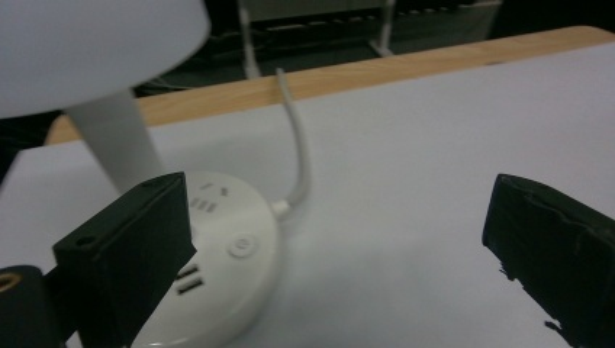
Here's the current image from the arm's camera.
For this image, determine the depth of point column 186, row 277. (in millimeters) Roughly 164mm from the viewpoint.
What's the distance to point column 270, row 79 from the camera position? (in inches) The camera is 16.0in from point column 270, row 79.
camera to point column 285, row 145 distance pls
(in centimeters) That's 28.4cm.
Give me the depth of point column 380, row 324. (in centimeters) 17.5cm.
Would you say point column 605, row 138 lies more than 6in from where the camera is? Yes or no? yes
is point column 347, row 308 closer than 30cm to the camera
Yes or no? yes
